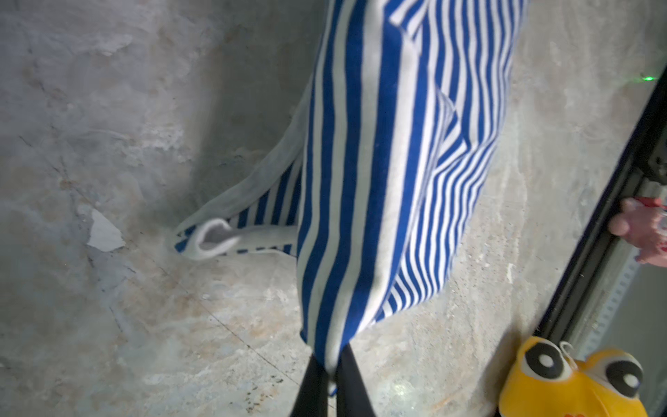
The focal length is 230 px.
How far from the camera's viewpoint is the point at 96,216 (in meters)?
0.123

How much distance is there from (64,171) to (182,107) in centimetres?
6.3

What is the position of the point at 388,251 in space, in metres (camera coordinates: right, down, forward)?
(0.019, 0.012, 0.077)

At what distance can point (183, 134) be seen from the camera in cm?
12.6

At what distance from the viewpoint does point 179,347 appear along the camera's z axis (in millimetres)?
150

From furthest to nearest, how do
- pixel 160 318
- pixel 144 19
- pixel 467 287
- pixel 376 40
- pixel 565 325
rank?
pixel 565 325 > pixel 467 287 > pixel 160 318 > pixel 144 19 > pixel 376 40

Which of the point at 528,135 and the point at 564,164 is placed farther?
the point at 564,164

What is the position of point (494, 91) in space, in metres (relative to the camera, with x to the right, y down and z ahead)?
(0.122, -0.083, 0.173)

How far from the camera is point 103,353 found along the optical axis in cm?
13.7

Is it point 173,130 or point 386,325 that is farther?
point 386,325

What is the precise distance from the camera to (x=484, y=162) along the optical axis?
0.186 meters

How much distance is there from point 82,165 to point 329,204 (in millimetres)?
130

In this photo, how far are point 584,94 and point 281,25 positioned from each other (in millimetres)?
270

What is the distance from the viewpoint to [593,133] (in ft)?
0.742

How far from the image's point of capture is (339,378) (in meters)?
0.071

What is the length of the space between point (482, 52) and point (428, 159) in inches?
5.58

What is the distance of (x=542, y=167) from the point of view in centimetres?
21.5

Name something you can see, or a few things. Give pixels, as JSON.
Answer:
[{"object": "striped cloth", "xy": [379, 181]}]
